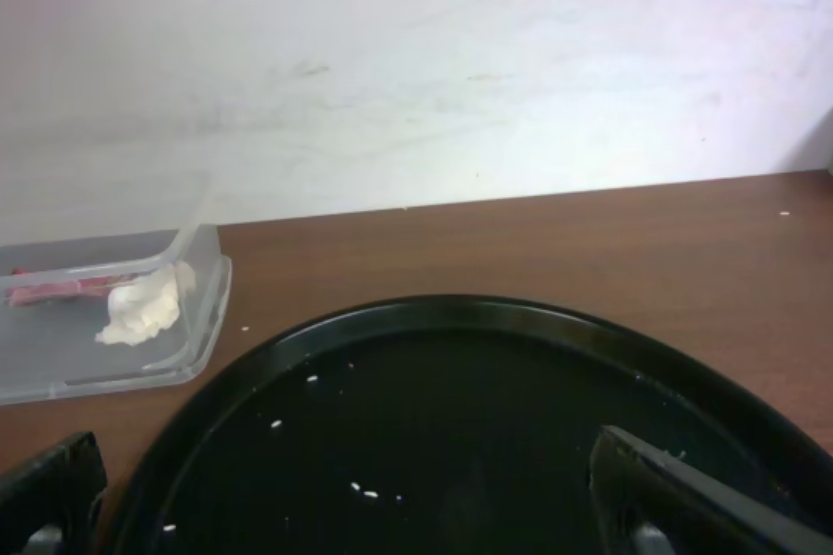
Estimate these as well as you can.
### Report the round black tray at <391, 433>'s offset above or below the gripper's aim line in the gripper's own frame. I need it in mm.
Go 150 millimeters down.

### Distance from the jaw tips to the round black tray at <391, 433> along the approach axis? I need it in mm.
Around 165 millimeters to go.

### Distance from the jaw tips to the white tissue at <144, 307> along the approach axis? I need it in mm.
Around 293 millimeters to go.

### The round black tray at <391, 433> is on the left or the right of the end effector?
Should be right.

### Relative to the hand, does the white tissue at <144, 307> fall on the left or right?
I'm going with left.

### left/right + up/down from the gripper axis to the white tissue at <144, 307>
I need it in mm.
Go 173 millimeters left and 133 millimeters down.

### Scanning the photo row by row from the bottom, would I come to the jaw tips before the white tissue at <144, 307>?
Yes.

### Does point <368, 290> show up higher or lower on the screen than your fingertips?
Point <368, 290> is higher in the image.

